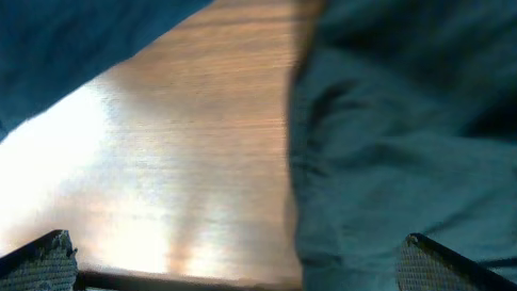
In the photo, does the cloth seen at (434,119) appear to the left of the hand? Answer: No
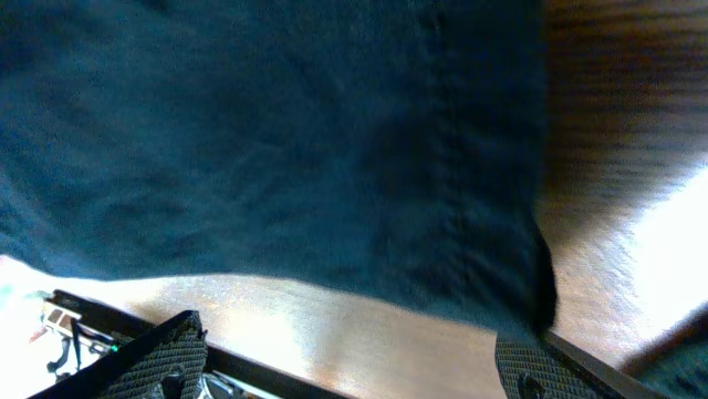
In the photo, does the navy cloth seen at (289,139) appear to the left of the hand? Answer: Yes
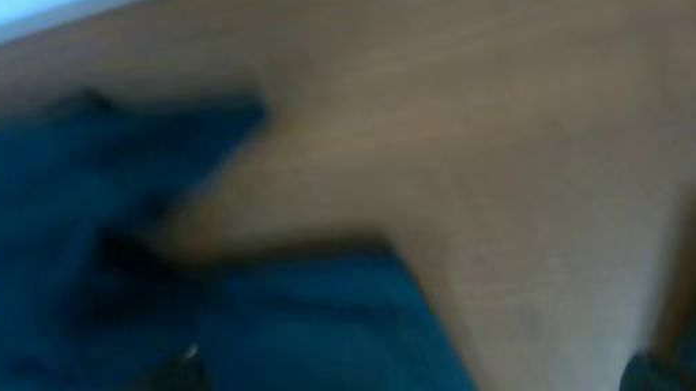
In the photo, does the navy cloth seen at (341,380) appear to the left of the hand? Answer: Yes
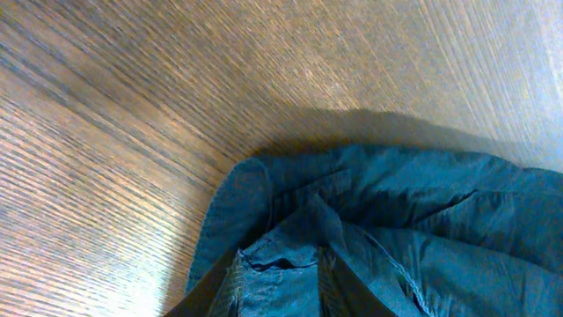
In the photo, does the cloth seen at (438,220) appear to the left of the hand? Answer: No
